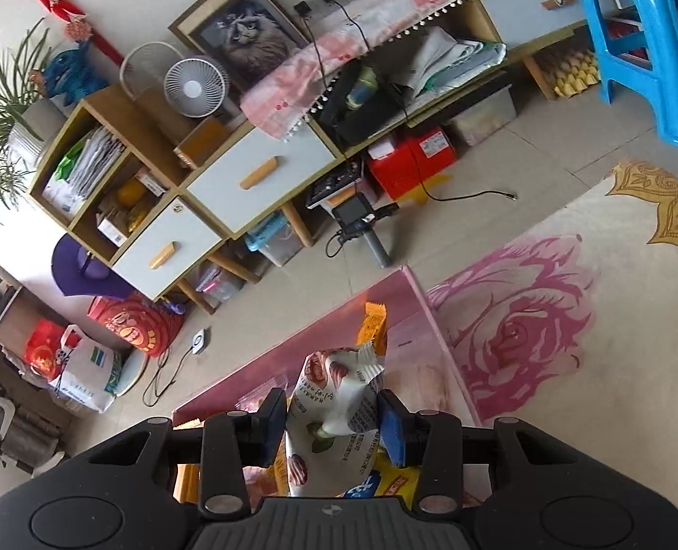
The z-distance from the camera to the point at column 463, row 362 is 220 mm.
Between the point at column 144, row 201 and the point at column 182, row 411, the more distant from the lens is the point at column 144, row 201.
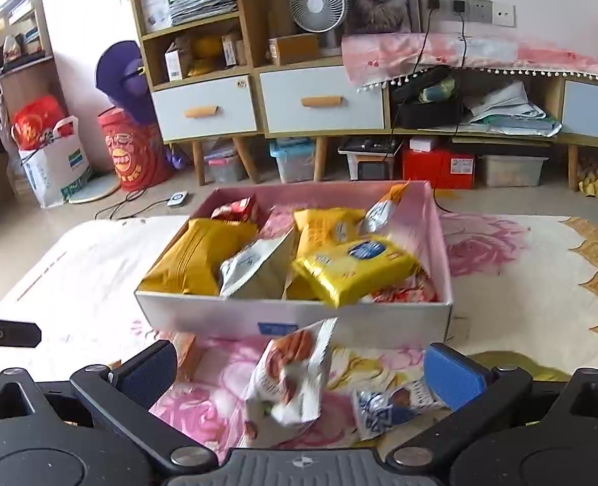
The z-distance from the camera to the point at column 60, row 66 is 1502 mm.
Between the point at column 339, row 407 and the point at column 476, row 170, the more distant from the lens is the point at column 476, row 170.
